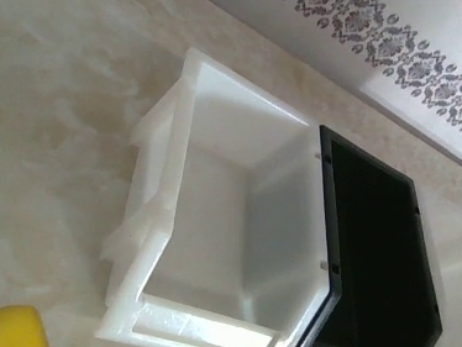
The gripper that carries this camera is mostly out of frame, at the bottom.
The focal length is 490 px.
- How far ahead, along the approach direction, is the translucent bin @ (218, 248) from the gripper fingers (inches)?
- 8.8 inches.
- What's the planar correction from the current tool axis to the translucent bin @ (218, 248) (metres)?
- Left 0.050 metres, down 0.147 metres.
